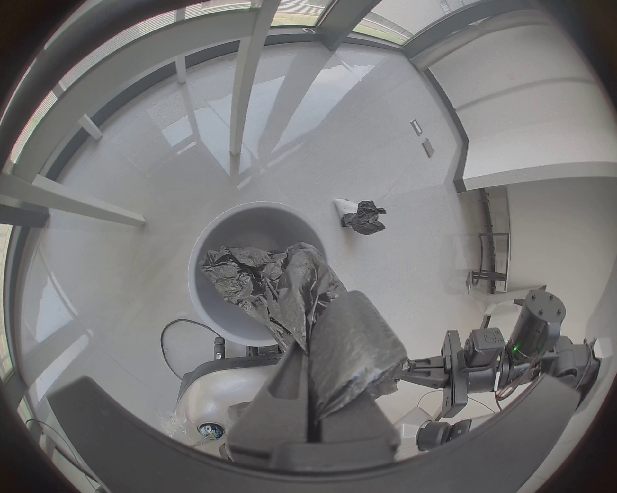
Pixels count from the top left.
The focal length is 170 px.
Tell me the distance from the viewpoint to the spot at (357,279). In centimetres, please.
62.8 centimetres
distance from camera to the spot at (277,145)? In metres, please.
0.479 metres
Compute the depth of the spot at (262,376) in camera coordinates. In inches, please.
9.8 inches
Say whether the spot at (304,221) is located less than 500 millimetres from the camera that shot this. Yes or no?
yes
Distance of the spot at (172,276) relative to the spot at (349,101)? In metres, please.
0.978 metres
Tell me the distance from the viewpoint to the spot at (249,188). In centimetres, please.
45.1 centimetres
